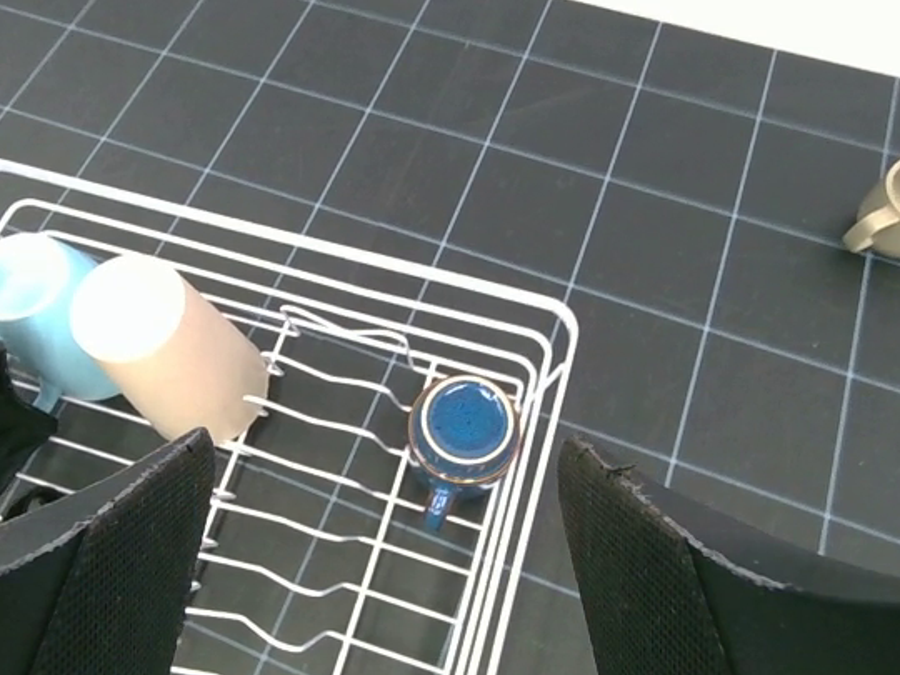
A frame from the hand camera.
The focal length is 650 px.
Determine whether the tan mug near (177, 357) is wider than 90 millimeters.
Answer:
no
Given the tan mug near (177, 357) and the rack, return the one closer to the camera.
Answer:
tan mug
